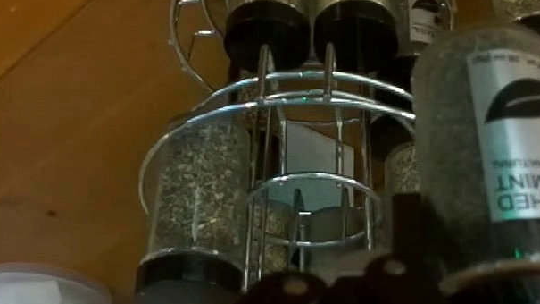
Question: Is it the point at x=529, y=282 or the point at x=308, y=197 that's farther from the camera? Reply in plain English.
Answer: The point at x=308, y=197 is the more distant one.

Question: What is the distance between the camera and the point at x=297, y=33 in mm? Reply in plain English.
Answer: Depth: 327mm.

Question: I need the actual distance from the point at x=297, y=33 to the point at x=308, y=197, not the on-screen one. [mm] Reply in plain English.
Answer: Estimated: 92mm.

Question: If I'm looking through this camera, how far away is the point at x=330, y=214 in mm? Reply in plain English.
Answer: The point at x=330, y=214 sits about 373mm away.

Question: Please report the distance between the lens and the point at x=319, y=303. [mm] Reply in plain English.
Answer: That's 115mm.

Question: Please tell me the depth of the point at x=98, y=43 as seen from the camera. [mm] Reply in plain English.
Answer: Around 506mm.

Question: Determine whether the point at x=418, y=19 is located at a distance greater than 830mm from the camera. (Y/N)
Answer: N

